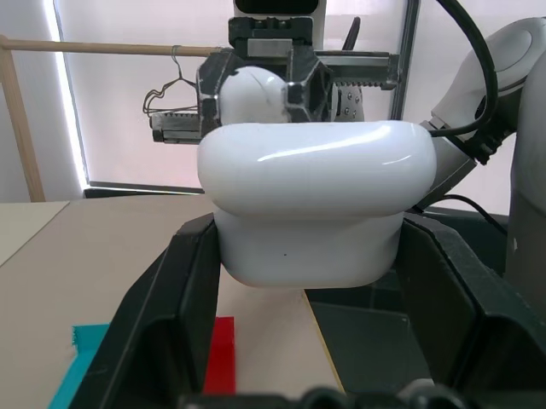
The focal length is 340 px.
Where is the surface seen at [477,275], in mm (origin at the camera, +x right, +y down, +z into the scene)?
(40, 14, 66)

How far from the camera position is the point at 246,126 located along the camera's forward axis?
78mm

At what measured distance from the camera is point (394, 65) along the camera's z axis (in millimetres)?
130

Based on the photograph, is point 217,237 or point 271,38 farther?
point 271,38

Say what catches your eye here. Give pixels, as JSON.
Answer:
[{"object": "wooden rail", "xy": [86, 47]}, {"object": "wire hanger", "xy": [166, 95]}, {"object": "wide window", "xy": [129, 112]}]

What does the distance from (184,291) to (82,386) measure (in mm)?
22

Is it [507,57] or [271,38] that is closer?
[271,38]

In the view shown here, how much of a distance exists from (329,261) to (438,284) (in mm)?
28

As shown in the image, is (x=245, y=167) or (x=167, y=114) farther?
(x=167, y=114)

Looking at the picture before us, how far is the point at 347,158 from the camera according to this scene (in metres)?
0.07

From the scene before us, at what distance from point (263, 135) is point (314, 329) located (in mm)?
292

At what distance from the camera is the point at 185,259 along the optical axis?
7.4 centimetres

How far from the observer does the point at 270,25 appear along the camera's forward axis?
0.467ft

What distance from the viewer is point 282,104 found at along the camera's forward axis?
0.293 feet

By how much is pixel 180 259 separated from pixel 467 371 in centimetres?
6.3

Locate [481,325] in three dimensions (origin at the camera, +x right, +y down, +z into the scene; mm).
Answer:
(38, 22, 60)

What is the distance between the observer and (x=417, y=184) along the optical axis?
0.237 ft

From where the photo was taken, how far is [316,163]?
0.231 ft
